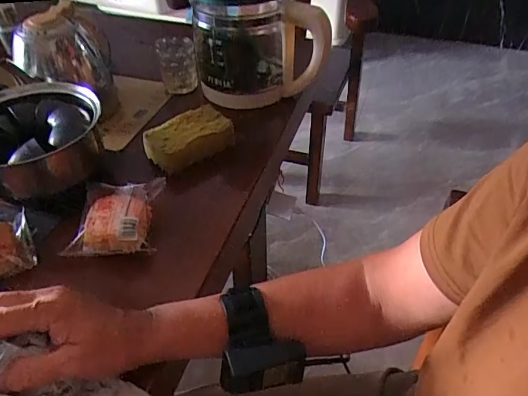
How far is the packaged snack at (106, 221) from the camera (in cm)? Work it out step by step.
Endpoints: (59, 254), (166, 179)
Actual span ≈ 14.5 cm
Span in pixels = √((166 - 59)² + (254 - 179)²) = 131 px
Focal length ≈ 430 px
Distance from the camera = focal length · actual span / span in pixels = 430 · 14.5 / 131 = 47.6 cm
